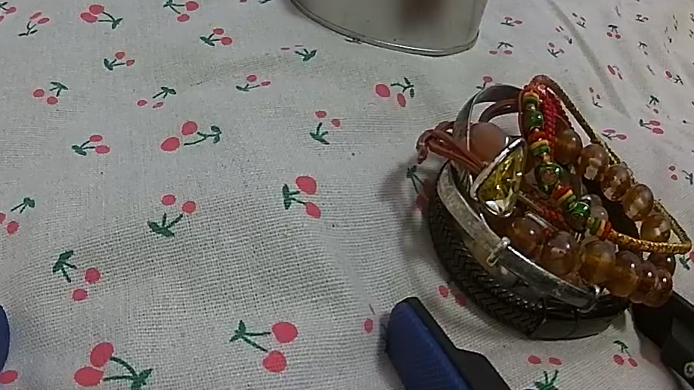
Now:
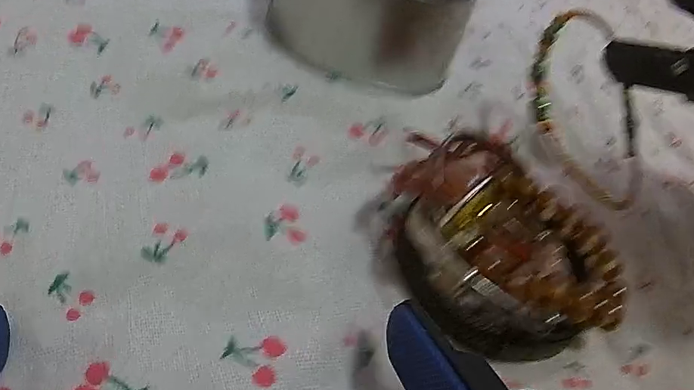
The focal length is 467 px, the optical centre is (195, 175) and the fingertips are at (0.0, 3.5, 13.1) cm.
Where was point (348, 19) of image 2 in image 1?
out of view
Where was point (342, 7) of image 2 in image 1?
out of view
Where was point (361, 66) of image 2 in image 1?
[384, 27]
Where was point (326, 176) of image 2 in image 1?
[349, 140]
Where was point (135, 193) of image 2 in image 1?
[145, 165]
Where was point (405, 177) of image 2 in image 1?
[432, 140]
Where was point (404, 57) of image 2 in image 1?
[429, 17]
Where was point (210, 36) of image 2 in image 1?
[225, 7]
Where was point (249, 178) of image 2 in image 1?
[264, 145]
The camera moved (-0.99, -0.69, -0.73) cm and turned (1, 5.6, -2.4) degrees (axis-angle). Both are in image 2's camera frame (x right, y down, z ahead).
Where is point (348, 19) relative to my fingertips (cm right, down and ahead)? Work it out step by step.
Match in image 1: out of view, so can't triangulate
Depth ≈ 17.6 cm
Right of the camera ≈ 6.2 cm
Down from the camera ≈ -6.4 cm
From the fingertips = (right, down, depth) − fingertips = (6.2, -6.4, 17.6) − (0.0, 3.5, 13.1) = (6.2, -9.9, 4.5) cm
Between the fingers? no
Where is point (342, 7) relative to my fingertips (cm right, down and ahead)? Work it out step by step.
Match in image 1: out of view, so can't triangulate
Depth ≈ 17.4 cm
Right of the camera ≈ 6.0 cm
Down from the camera ≈ -6.8 cm
From the fingertips = (right, down, depth) − fingertips = (6.0, -6.8, 17.4) − (0.0, 3.5, 13.1) = (6.0, -10.3, 4.3) cm
Between the fingers? no
